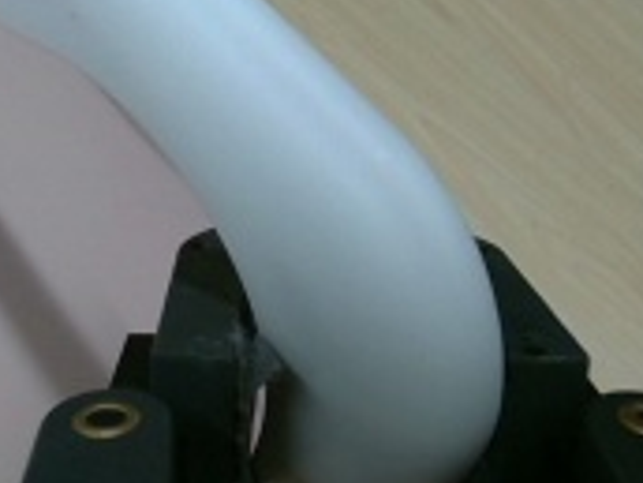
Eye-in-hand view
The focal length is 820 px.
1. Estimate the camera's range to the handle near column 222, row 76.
It's roughly 7.7 cm from the lens.
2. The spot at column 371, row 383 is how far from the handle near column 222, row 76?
About 3.2 cm apart.
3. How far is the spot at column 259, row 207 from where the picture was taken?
Roughly 7.7 cm.
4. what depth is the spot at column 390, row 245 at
7.5 cm, roughly.
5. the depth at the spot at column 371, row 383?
The spot at column 371, row 383 sits about 7.8 cm away.
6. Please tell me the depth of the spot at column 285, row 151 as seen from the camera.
Close to 7.6 cm.
